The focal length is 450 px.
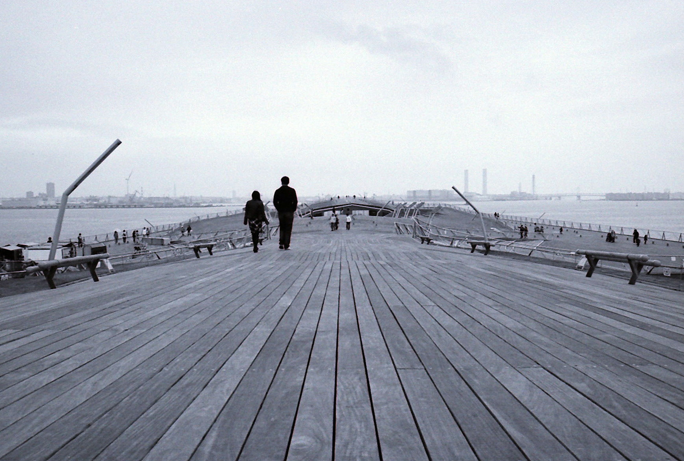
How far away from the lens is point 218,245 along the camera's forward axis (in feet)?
63.8

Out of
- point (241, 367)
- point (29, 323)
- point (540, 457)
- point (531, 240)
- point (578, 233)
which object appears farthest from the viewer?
point (578, 233)

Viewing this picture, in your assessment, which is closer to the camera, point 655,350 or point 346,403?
point 346,403

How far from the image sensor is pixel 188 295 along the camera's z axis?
18.6 ft

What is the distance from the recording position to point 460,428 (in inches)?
85.3

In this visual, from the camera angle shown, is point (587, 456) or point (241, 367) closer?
point (587, 456)

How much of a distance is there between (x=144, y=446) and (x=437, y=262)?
27.2ft

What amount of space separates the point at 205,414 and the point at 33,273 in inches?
258

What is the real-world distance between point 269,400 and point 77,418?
0.98 metres

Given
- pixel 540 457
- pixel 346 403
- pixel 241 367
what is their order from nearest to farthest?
pixel 540 457
pixel 346 403
pixel 241 367

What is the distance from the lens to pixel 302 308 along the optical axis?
4895 mm

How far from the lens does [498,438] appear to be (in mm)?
2073

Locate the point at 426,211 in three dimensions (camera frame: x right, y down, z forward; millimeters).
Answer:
(12213, -2702, 64376)

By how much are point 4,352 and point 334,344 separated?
2.52 m

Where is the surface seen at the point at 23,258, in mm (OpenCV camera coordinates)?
(-17127, 1501, 23898)

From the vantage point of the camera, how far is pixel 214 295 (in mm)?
5719

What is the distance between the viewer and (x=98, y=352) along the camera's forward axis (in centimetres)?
336

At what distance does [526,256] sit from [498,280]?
5330mm

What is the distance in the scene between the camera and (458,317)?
14.8 ft

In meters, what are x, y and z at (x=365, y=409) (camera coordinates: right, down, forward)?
(0.12, 0.96, 2.37)

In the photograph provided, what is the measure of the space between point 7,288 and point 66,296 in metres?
1.62

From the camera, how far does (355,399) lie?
249 cm

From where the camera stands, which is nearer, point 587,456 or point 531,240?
point 587,456
